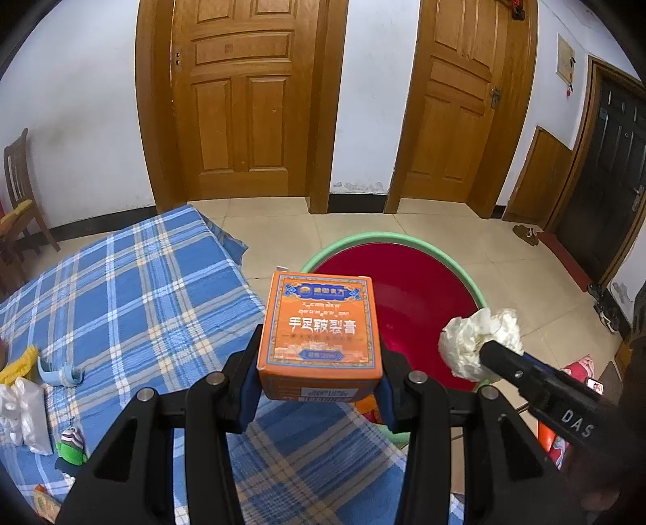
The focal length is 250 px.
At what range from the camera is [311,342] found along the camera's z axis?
82 millimetres

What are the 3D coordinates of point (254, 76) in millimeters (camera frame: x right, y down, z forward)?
(-341, -984, 969)

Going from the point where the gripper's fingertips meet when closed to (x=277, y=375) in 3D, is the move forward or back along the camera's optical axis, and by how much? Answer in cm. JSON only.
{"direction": "back", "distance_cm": 5.5}

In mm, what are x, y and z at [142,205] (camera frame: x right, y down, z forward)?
(-1015, -351, 1120)

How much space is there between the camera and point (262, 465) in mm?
117

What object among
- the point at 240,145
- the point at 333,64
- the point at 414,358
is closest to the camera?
the point at 414,358

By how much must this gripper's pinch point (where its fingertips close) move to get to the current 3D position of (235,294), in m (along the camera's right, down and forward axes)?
(-0.079, -0.009, 0.092)

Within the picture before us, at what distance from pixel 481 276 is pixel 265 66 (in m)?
1.559

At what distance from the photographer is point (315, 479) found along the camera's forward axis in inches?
4.46

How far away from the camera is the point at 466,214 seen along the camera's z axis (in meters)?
1.596

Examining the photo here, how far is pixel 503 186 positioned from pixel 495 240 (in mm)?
451

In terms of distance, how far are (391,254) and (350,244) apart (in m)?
0.060

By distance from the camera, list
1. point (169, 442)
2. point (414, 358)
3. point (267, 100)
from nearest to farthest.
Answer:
point (169, 442) < point (414, 358) < point (267, 100)

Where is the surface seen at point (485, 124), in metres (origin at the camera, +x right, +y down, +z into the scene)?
(1.184, -1.022, 1.264)

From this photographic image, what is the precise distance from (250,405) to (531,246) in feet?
7.082

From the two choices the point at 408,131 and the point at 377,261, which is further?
the point at 408,131

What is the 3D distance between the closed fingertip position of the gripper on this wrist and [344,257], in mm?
189

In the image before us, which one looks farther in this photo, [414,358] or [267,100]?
[267,100]

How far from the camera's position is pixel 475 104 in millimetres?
1161

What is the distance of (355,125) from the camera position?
3.466 feet

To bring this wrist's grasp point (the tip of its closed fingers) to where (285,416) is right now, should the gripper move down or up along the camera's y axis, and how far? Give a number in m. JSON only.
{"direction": "down", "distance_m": 0.067}

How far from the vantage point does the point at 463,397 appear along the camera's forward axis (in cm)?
6.5

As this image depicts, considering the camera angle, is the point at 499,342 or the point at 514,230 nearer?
the point at 499,342

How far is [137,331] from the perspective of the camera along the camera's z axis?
0.579 feet

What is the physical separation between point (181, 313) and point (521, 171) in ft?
7.041

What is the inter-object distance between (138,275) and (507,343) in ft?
1.152

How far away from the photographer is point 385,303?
386mm
